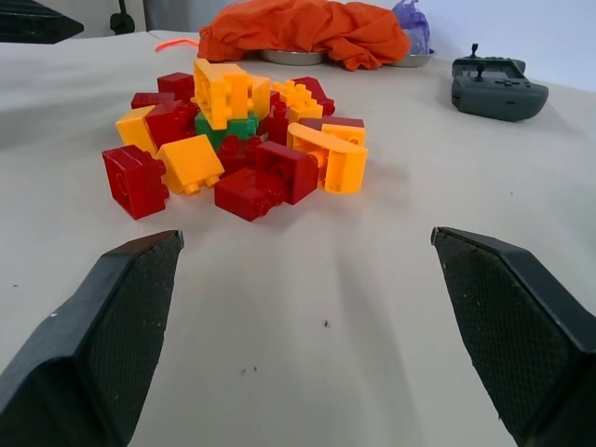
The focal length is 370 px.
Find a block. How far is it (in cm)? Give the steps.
Location: (137, 188)
Edge pixels: (129, 146), (147, 215)
Apparent size = √((147 - 129)² + (215 - 146)²) = 71 px
Real size ≈ 4.1 cm
Depth = focal length × real size / apparent size = 370 × 4.1 / 71 = 21.4 cm
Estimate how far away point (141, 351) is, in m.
0.072
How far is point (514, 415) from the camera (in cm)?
6.8
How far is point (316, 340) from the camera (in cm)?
15.0
